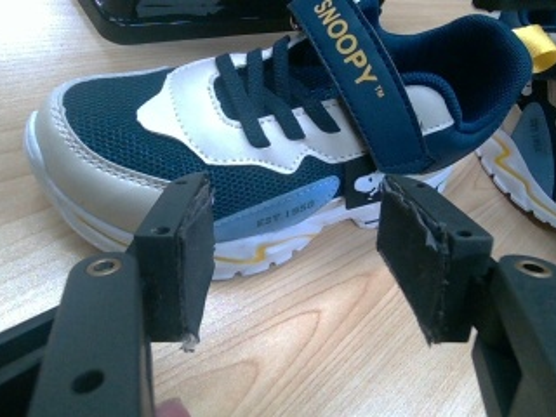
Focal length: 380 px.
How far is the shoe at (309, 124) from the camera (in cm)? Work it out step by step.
True span ≈ 19.7 cm
Endpoints: (63, 213), (524, 47)
Apparent span = sqrt((524 - 63)^2 + (213 - 47)^2) = 490 px
Distance from the camera = focal length * true span / apparent span = 380 * 19.7 / 490 = 15.3 cm
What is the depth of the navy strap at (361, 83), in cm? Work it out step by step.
True span ≈ 2.0 cm
Endpoints: (343, 94), (393, 66)
Apparent span = sqrt((393 - 343)^2 + (94 - 66)^2) = 57 px
Distance from the camera = focal length * true span / apparent span = 380 * 2.0 / 57 = 13.3 cm
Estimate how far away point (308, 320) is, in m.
0.17
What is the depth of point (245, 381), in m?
0.15
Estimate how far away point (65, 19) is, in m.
0.21
